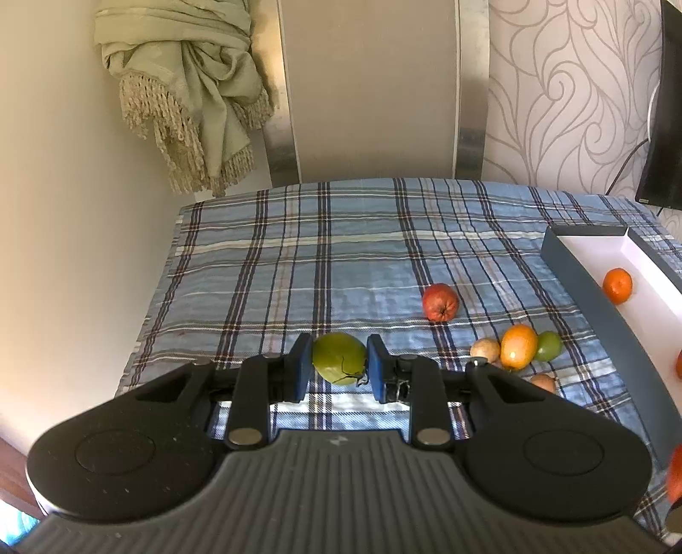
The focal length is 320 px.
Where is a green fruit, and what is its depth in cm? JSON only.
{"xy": [339, 356], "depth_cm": 13.7}
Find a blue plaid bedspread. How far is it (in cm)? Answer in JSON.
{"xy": [264, 268], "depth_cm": 35.6}
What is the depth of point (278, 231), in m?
0.412
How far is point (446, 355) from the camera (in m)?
0.248
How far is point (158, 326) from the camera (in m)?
0.307
